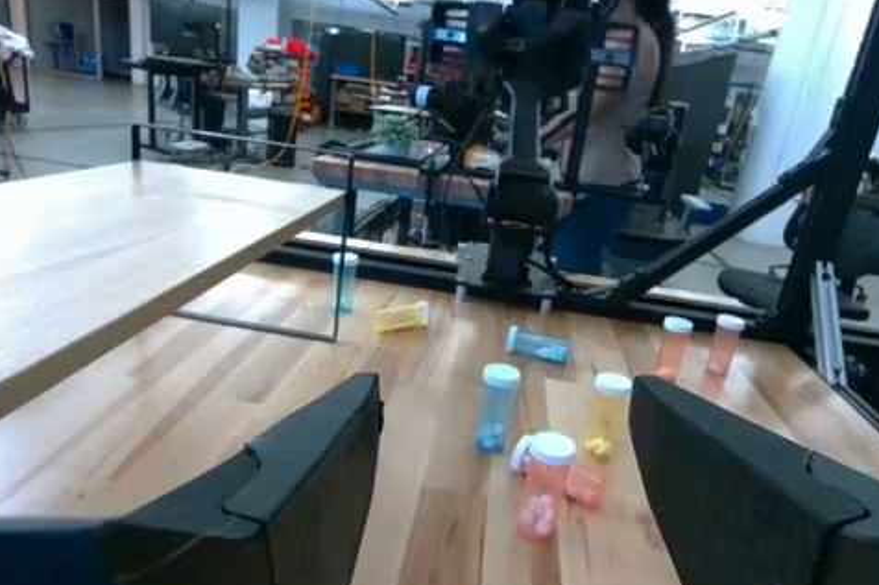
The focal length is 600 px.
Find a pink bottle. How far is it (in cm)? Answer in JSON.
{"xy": [730, 325], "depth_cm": 62.2}
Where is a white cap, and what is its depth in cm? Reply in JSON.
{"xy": [554, 449], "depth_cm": 34.3}
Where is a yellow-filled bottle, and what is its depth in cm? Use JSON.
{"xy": [407, 316], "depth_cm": 63.0}
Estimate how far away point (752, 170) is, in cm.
398.4
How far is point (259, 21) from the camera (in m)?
4.14
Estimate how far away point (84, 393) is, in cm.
43.3
